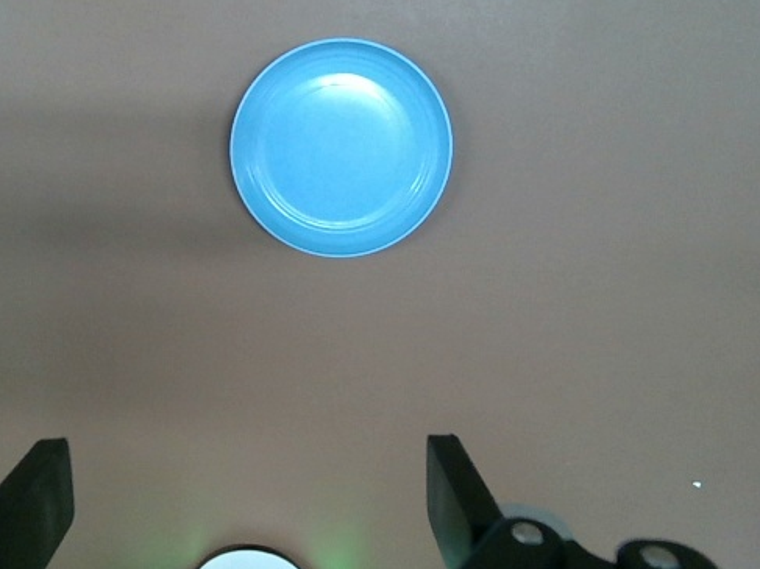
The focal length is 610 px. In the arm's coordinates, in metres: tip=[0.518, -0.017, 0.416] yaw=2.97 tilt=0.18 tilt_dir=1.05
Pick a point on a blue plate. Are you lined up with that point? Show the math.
Blue plate: at (340, 130)
Going straight down, the gripper lands at: (301, 165)
Error right in the image ≈ 0.036 m
Error up in the image ≈ 0.034 m
Image right, in the arm's axes = (cos(yaw), sin(yaw)) = (cos(2.97), sin(2.97)) = (-0.985, 0.171)
Image up, in the arm's axes = (-sin(yaw), cos(yaw)) = (-0.171, -0.985)
Move = error right · image right + error up · image up = 0.036 · (-0.985, 0.171) + 0.034 · (-0.171, -0.985) = (-0.041, -0.027) m
Target = tip + move = (0.518, -0.017) + (-0.041, -0.027) = (0.477, -0.044) m
Length of the move = √((-0.041)² + (-0.027)²) = 0.049 m
Lined up (within 0.02 m)? 0.049 ≥ 0.02, so no
